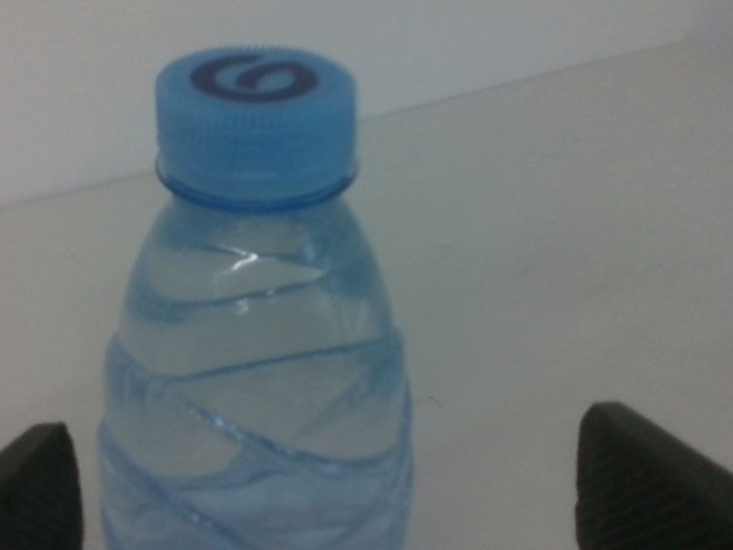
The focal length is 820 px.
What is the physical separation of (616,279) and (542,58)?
0.25 meters

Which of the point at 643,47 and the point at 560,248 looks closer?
the point at 560,248

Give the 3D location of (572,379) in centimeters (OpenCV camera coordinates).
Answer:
(8.4, 4.3, 34.6)

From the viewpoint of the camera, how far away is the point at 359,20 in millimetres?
486

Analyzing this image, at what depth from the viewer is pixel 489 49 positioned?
56.7 centimetres

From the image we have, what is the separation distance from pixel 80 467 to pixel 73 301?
0.345ft

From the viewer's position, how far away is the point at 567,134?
1.905 ft

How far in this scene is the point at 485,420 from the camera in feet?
1.05

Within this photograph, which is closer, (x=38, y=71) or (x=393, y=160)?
(x=38, y=71)

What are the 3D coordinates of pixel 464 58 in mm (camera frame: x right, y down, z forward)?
(65, -146, 557)

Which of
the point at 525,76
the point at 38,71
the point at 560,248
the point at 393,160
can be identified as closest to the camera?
the point at 38,71

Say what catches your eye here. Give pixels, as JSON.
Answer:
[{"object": "small clear water bottle", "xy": [257, 389]}]

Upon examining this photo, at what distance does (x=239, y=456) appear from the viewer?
294mm

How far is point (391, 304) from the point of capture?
1.264ft

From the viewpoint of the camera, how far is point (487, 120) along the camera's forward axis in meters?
0.59

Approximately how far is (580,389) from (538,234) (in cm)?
13.4

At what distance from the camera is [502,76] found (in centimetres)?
59.0

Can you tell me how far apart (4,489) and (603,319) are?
33.0 centimetres
